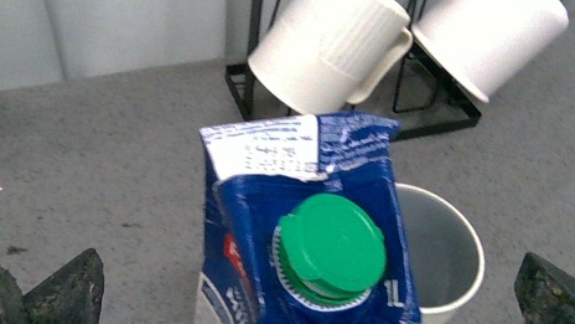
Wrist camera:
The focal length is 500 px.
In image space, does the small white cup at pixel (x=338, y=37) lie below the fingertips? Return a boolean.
False
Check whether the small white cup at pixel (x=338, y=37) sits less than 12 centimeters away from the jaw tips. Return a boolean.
False
